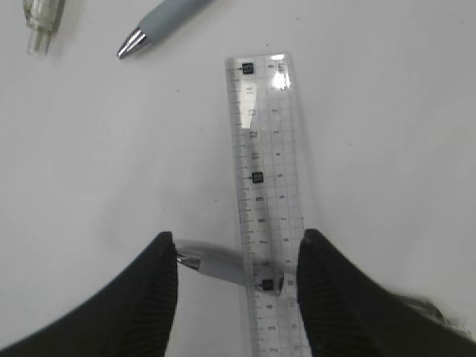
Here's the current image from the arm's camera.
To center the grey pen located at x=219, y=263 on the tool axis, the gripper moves 7 millimetres to the left and 43 millimetres down.
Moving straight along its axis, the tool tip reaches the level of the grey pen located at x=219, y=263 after 40 millimetres.
